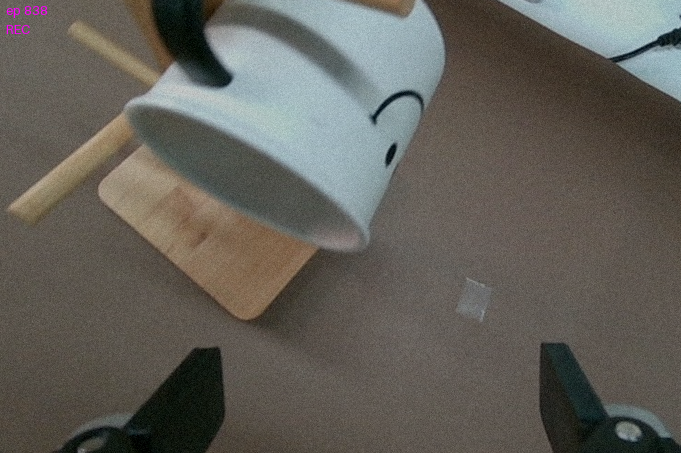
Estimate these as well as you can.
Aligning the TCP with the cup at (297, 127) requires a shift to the left.
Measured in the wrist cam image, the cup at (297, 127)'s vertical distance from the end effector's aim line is 7.0 cm up.
